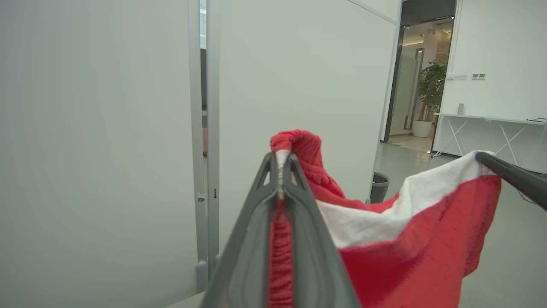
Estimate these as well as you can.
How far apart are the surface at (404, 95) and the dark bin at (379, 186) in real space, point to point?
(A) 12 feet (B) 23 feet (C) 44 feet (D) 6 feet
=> (A)
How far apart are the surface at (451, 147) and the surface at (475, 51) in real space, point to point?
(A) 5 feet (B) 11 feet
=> (A)
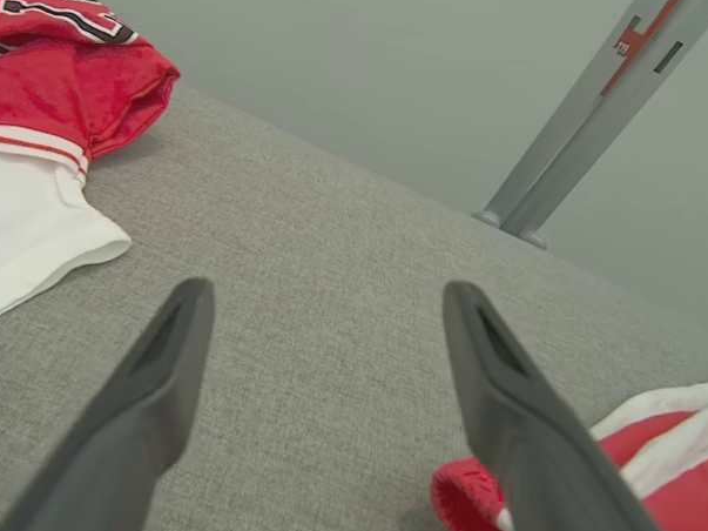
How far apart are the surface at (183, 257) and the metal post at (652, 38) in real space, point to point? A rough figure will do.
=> 2 feet
